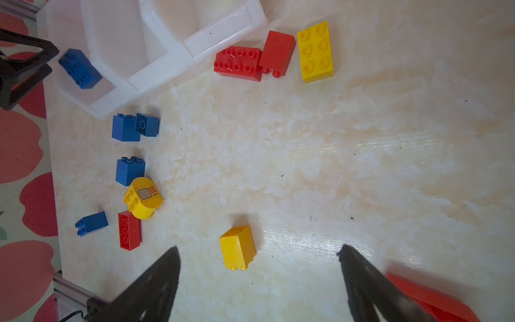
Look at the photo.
For a two-finger grasp, how wide is the yellow plastic brick at (142,198)? Answer: 5.6cm.
the yellow plastic brick at (142,198) vs the six-stud blue brick at (92,223), which is further away Answer: The six-stud blue brick.
